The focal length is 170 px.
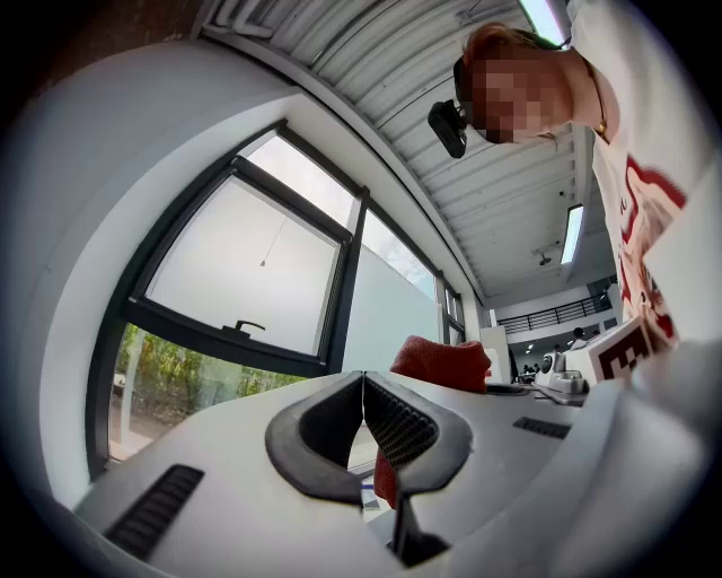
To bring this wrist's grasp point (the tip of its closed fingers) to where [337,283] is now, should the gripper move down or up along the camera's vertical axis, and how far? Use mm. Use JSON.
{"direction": "up", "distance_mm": 60}

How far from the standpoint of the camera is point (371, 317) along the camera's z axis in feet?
3.963

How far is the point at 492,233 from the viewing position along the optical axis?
200.5 cm

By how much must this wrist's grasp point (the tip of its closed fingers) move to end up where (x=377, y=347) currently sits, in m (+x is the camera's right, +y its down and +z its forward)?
(0.116, 0.388, 1.053)

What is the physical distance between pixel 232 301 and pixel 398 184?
164.7 cm

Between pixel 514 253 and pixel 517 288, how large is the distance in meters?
1.246

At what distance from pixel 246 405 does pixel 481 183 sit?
7.744 ft

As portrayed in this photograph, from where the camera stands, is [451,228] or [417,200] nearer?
[417,200]

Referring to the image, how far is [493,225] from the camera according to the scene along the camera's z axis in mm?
1902

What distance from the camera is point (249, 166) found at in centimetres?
74.1

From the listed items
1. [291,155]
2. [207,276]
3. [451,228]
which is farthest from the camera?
[451,228]

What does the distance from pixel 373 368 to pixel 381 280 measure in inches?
27.76

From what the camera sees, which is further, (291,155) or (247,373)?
(291,155)

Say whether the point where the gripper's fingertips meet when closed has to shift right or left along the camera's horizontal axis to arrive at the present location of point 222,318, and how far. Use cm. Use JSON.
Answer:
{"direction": "left", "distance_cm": 57.0}

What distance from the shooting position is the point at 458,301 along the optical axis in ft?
9.174

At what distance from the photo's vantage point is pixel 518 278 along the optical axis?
262.3 cm

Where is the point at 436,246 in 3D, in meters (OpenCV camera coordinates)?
(1.008, -0.508, 2.122)

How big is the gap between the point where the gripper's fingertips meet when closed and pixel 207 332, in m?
0.686

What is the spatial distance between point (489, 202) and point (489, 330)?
1.814 m

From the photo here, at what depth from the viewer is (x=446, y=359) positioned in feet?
0.385

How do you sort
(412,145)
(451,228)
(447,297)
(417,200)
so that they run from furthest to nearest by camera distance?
(447,297) > (451,228) > (417,200) > (412,145)

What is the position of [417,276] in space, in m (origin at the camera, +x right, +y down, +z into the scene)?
(0.723, -0.111, 2.057)

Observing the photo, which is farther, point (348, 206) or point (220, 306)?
point (348, 206)

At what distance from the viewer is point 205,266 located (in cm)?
58.4

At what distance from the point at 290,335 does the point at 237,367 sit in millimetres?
279

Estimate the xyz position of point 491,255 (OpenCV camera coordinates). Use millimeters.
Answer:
(2131, -475, 2349)

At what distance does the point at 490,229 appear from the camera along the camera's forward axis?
6.477 ft
